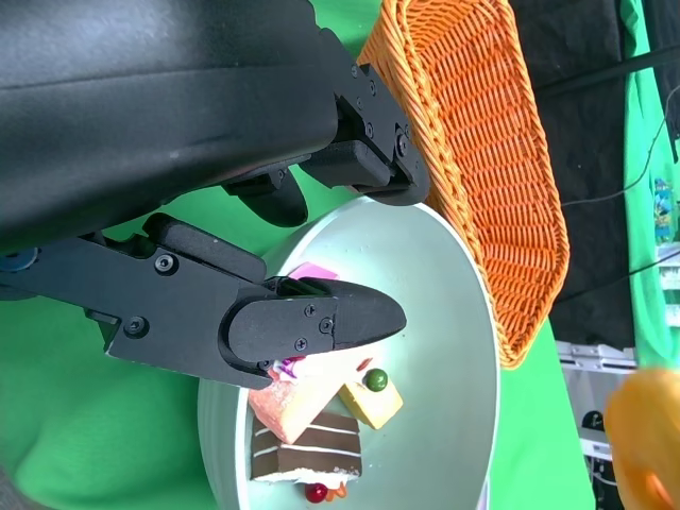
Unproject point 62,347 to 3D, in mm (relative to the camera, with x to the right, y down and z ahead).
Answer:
(-129, 41, 186)

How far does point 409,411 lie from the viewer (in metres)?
0.30

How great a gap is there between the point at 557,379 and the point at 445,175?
477 millimetres

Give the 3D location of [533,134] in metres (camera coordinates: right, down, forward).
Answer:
(0.179, -0.118, 0.396)

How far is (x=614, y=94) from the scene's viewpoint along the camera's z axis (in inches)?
29.30

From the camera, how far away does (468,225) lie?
0.947 ft

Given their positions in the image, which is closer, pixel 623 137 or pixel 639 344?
pixel 623 137

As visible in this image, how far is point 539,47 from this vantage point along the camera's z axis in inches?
30.55

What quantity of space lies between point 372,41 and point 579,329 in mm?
934

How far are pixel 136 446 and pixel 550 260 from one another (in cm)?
39.5

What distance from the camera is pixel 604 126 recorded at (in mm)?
775

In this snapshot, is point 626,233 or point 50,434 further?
point 626,233

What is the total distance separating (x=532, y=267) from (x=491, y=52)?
21.3 centimetres

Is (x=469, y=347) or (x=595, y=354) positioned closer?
(x=469, y=347)

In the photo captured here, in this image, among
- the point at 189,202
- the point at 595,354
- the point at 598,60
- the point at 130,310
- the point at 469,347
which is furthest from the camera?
the point at 595,354

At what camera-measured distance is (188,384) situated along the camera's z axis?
0.23 metres

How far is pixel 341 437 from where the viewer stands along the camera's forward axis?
0.831 ft

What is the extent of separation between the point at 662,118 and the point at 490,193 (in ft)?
2.22

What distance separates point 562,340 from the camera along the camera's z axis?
1015 millimetres

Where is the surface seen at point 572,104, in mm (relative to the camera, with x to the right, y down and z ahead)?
(431, -292, 788)

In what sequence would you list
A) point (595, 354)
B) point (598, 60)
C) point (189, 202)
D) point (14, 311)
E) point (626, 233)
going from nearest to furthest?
point (14, 311) → point (189, 202) → point (598, 60) → point (626, 233) → point (595, 354)

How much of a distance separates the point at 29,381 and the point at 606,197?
940mm

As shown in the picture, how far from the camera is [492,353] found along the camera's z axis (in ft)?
0.90
